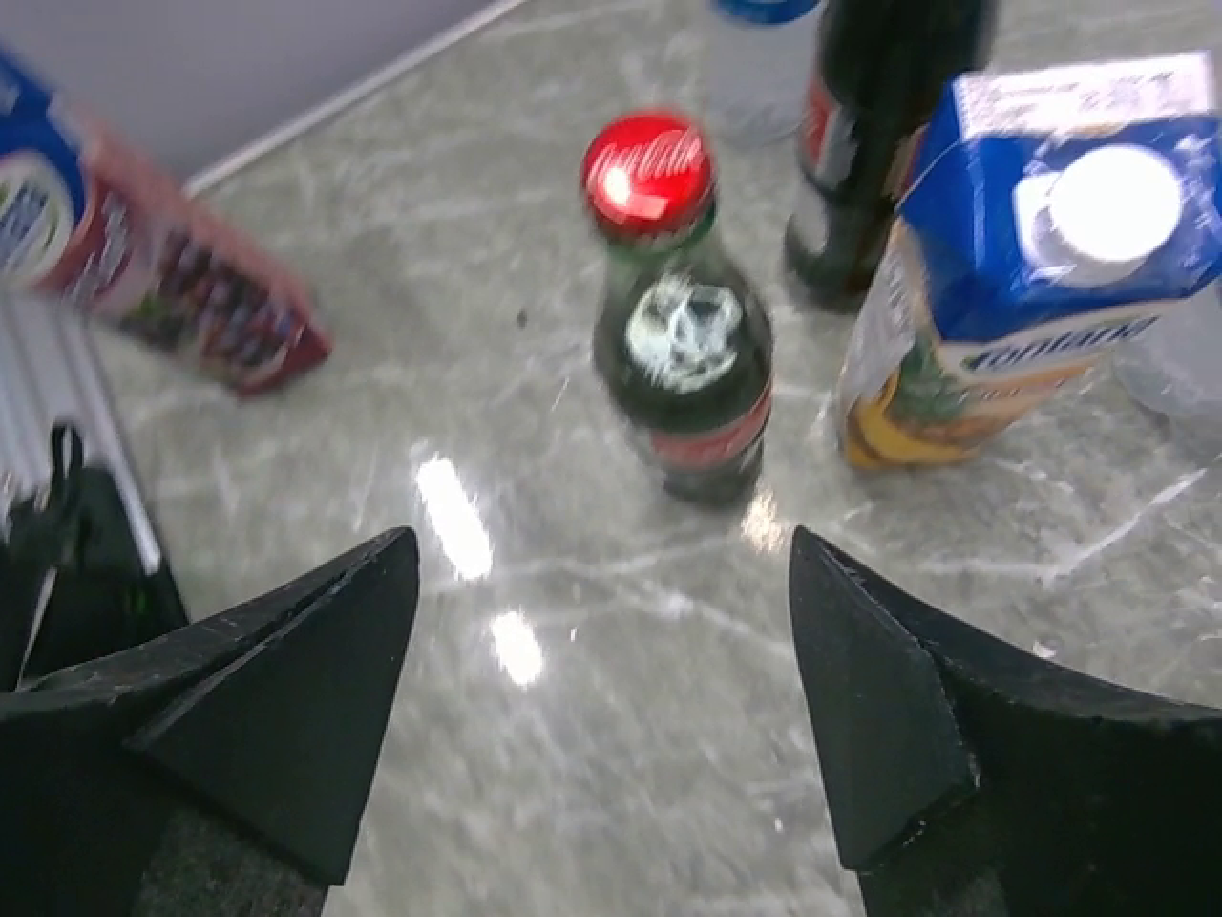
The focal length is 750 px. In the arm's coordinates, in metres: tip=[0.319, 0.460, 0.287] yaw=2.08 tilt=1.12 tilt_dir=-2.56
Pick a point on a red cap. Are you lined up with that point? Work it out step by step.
Red cap: at (646, 170)
Where the gripper would land if it went straight down: (690, 605)
Gap right in the picture: about 0.012 m, ignoring height (the point only appears left of the landing spot because of the viewpoint)
Gap up in the picture: about 0.072 m
Picture right, in the arm's axes = (cos(yaw), sin(yaw)) = (cos(2.08), sin(2.08)) = (-0.487, 0.873)
Picture up, in the arm's axes = (-sin(yaw), cos(yaw)) = (-0.873, -0.487)
Move = gap right * picture right + gap up * picture up = 0.012 * (-0.487, 0.873) + 0.072 * (-0.873, -0.487) = (-0.069, -0.025) m
New position = tip + move = (0.319, 0.460) + (-0.069, -0.025) = (0.250, 0.435) m
Distance to move = sqrt((-0.069)^2 + (-0.025)^2) = 0.073 m
Lined up (within 0.02 m)? 0.073 >= 0.02, so no
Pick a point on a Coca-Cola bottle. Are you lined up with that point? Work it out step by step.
Coca-Cola bottle: at (888, 56)
Where the gripper would land if it went straight down: (690, 605)
Gap right in the picture: about 0.081 m
Gap up in the picture: about 0.166 m
Picture right, in the arm's axes = (cos(yaw), sin(yaw)) = (cos(2.08), sin(2.08)) = (-0.487, 0.873)
Picture up, in the arm's axes = (-sin(yaw), cos(yaw)) = (-0.873, -0.487)
Move = gap right * picture right + gap up * picture up = 0.081 * (-0.487, 0.873) + 0.166 * (-0.873, -0.487) = (-0.184, -0.010) m
New position = tip + move = (0.319, 0.460) + (-0.184, -0.010) = (0.135, 0.450) m
Distance to move = sqrt((-0.184)^2 + (-0.010)^2) = 0.184 m
Lined up (within 0.02 m)? 0.184 >= 0.02, so no
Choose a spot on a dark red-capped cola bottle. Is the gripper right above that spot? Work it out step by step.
Dark red-capped cola bottle: at (684, 329)
Where the gripper would land if it went straight down: (690, 605)
Gap right in the picture: about 0.013 m
Gap up in the picture: about 0.069 m
Picture right, in the arm's axes = (cos(yaw), sin(yaw)) = (cos(2.08), sin(2.08)) = (-0.487, 0.873)
Picture up, in the arm's axes = (-sin(yaw), cos(yaw)) = (-0.873, -0.487)
Move = gap right * picture right + gap up * picture up = 0.013 * (-0.487, 0.873) + 0.069 * (-0.873, -0.487) = (-0.067, -0.022) m
New position = tip + move = (0.319, 0.460) + (-0.067, -0.022) = (0.252, 0.438) m
Distance to move = sqrt((-0.067)^2 + (-0.022)^2) = 0.071 m
Lined up (within 0.02 m)? 0.071 >= 0.02, so no
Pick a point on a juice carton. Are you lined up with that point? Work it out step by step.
Juice carton: at (104, 237)
Where the gripper would land if it went straight down: (690, 605)
Gap right in the picture: about -0.233 m
Gap up in the picture: about 0.145 m
Picture right, in the arm's axes = (cos(yaw), sin(yaw)) = (cos(2.08), sin(2.08)) = (-0.487, 0.873)
Picture up, in the arm's axes = (-sin(yaw), cos(yaw)) = (-0.873, -0.487)
Move = gap right * picture right + gap up * picture up = -0.233 * (-0.487, 0.873) + 0.145 * (-0.873, -0.487) = (-0.013, -0.274) m
New position = tip + move = (0.319, 0.460) + (-0.013, -0.274) = (0.306, 0.186) m
Distance to move = sqrt((-0.013)^2 + (-0.274)^2) = 0.274 m
Lined up (within 0.02 m)? 0.274 >= 0.02, so no
